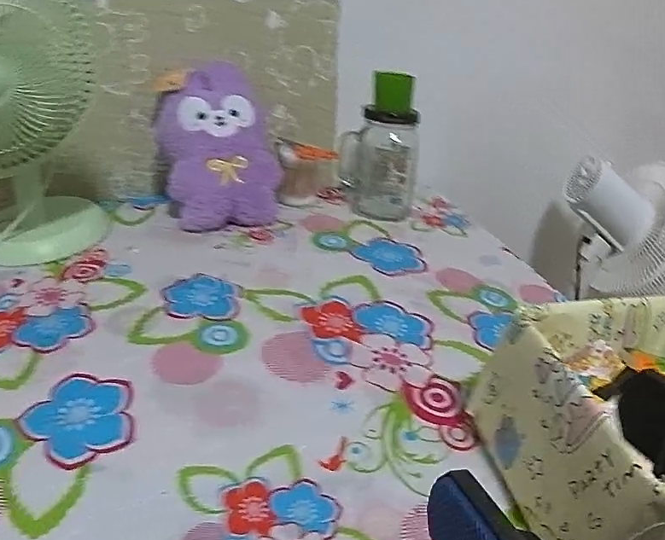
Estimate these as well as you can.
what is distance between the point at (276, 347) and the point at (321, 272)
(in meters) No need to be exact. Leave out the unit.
0.14
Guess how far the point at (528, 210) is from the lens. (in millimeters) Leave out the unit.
966
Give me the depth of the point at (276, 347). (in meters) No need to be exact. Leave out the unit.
0.42
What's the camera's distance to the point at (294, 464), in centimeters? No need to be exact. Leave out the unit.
32
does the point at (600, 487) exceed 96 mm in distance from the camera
yep
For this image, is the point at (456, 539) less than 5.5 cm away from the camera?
nope
